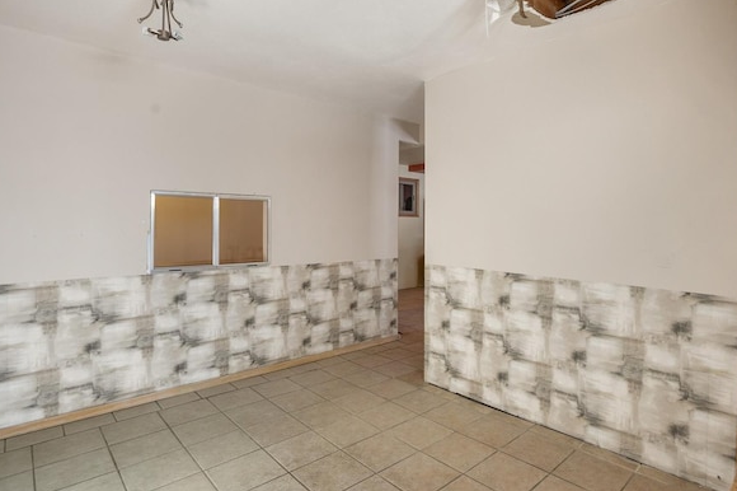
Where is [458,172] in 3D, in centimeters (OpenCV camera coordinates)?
(78, -63, 355)

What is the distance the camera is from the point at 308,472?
95.9 inches

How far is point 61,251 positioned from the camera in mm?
3135

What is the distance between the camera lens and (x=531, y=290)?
3.02 meters

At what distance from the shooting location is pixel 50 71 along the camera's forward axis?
3.09 m

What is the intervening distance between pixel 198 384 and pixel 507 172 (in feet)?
10.7

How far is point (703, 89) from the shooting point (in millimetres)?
2261

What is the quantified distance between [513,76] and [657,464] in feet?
9.18

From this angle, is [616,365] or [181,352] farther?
[181,352]

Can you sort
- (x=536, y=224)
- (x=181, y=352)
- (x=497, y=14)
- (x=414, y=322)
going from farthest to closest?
(x=414, y=322)
(x=181, y=352)
(x=536, y=224)
(x=497, y=14)

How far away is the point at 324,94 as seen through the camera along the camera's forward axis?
4356mm

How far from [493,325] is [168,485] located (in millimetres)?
2447

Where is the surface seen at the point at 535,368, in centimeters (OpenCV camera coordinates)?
(124, 91, 299)

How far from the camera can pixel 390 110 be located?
491 cm

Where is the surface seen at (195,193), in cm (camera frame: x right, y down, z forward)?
(-155, -46, 375)

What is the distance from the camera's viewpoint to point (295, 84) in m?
4.04

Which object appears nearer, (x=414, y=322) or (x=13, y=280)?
(x=13, y=280)

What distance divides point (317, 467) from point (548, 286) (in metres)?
1.98

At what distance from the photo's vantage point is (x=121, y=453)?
2.68 meters

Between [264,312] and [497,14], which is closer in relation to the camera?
[497,14]

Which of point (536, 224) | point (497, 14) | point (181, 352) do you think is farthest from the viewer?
point (181, 352)

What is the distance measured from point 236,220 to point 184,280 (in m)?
0.74

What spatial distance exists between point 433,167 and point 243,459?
2.74 meters
